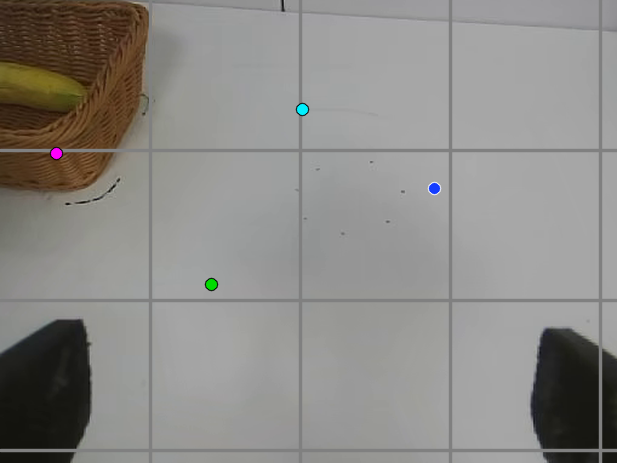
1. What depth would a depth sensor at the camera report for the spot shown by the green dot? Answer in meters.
0.445 meters
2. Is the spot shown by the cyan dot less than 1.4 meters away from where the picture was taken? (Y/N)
Y
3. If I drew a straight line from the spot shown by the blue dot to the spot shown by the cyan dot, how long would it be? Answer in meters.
0.156 meters
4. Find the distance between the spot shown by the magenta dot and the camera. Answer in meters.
0.451 meters
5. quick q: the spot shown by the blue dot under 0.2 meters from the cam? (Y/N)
N
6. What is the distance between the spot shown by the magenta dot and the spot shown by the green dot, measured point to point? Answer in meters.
0.147 meters
